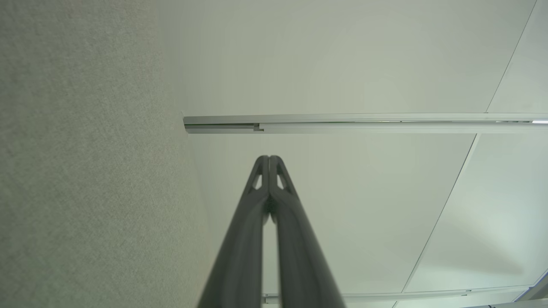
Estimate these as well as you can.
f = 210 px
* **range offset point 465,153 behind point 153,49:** 16.6 inches
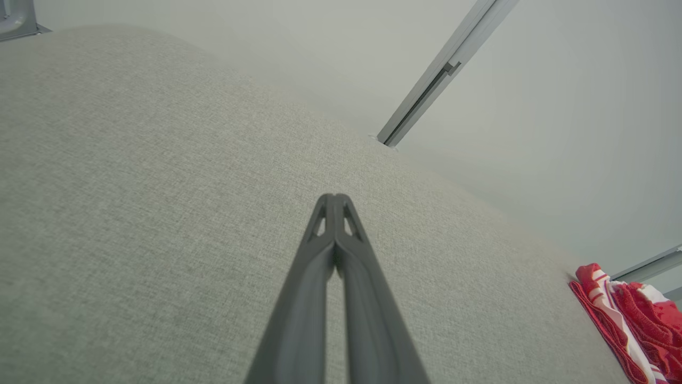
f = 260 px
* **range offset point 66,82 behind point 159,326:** 3.1 inches
